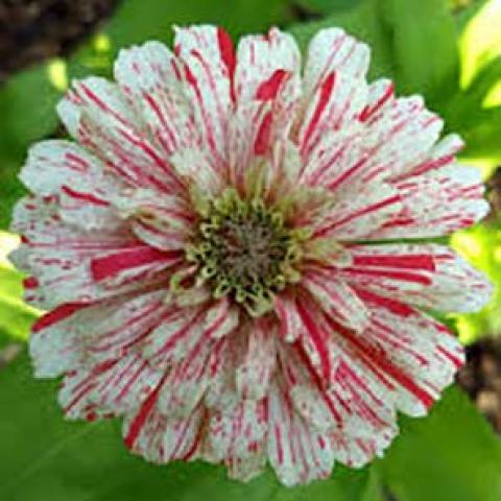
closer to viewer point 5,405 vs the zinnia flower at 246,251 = zinnia flower at 246,251
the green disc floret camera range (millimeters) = 283
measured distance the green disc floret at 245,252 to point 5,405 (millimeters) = 82
